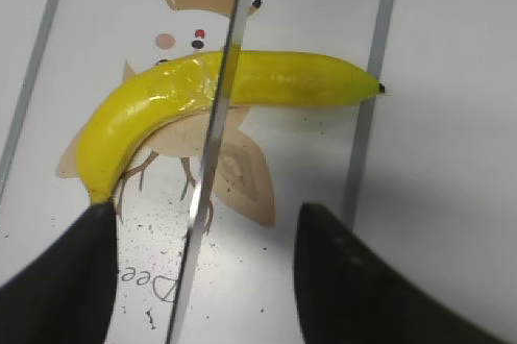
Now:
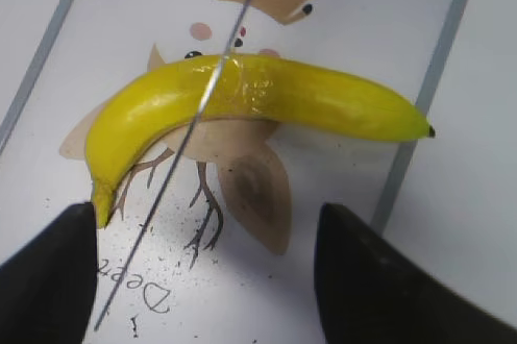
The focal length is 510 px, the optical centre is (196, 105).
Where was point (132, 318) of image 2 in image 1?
[147, 312]
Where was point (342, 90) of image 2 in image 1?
[294, 68]
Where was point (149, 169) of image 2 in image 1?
[139, 173]
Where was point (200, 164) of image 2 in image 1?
[184, 159]
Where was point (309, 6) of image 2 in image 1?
[258, 1]
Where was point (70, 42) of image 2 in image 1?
[50, 72]
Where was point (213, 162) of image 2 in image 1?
[194, 155]
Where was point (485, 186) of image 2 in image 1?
[445, 132]
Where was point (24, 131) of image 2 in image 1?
[22, 160]
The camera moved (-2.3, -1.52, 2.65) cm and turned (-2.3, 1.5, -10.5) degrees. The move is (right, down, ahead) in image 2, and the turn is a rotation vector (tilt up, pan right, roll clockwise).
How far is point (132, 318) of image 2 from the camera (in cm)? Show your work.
In image 1: (147, 312)
Lens distortion: small
With the camera's turn undone = (147, 312) rotated by (2.3, -1.5, 10.5) degrees = (100, 276)
Parallax in y = 276 - 318 = -42 px
Pixels from centre = 276 - 105 = 171 px
Depth = (focal length · move down - pixels from centre · move ahead) / parallax = (510 · (-1.52) - 171 · 2.65) / (-42) = (-775.2 - 453.15) / (-42) = -1228.35 / (-42) = 29.2 cm
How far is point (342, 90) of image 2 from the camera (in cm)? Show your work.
In image 1: (294, 68)
Lens distortion: small
With the camera's turn undone = (294, 68) rotated by (2.3, -1.5, 10.5) degrees = (288, 65)
Parallax in x = 288 - 342 = -54 px
Pixels from centre = 288 - 196 = 92 px
Depth = (focal length · move right - pixels from centre · move ahead) / parallax = (510 · (-2.3) - 92 · 2.65) / (-54) = (-1173 - 243.8) / (-54) = -1416.8 / (-54) = 26.2 cm
